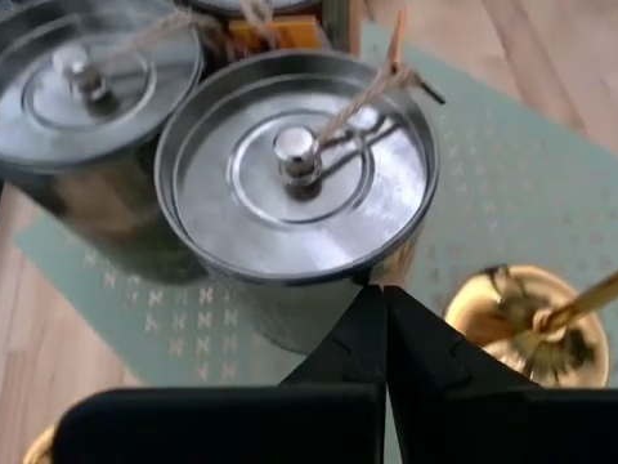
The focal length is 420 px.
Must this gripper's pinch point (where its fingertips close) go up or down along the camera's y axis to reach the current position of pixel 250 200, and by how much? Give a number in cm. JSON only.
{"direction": "up", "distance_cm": 2.8}

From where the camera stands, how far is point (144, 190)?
135mm

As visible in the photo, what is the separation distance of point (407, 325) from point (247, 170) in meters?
0.060

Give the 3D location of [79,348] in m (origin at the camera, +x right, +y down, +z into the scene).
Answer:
(-0.181, 0.093, 0.345)

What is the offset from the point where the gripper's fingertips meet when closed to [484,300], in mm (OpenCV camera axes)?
(53, 9, 59)

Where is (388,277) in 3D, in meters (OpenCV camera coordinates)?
(0.021, 0.012, 0.111)

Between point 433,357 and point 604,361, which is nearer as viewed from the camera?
point 433,357

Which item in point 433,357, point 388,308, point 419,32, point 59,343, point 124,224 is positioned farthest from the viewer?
point 419,32

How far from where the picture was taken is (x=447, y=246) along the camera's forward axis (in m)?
0.191

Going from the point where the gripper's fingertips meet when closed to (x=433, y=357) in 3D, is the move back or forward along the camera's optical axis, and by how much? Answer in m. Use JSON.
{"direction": "back", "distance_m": 0.042}

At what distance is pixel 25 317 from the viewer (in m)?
0.361

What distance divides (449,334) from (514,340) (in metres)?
0.102

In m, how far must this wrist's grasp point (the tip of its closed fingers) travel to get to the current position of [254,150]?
0.056

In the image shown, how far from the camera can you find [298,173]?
10.8 centimetres

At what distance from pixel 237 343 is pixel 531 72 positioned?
43.2 centimetres

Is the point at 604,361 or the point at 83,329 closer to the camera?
the point at 604,361

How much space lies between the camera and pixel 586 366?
153 mm

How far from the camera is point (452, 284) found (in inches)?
7.16

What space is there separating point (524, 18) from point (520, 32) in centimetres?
2.7

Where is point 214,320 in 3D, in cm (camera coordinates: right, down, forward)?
(-4.1, 3.8, 18.5)

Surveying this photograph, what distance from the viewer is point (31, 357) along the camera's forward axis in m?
0.345

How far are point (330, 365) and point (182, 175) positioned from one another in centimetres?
7.3

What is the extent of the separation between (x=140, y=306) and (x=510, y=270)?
165 mm

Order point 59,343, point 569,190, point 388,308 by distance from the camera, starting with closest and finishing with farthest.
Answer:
point 388,308 → point 569,190 → point 59,343

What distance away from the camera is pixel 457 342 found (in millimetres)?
71

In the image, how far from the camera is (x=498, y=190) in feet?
0.659

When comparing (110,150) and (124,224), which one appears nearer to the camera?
(110,150)
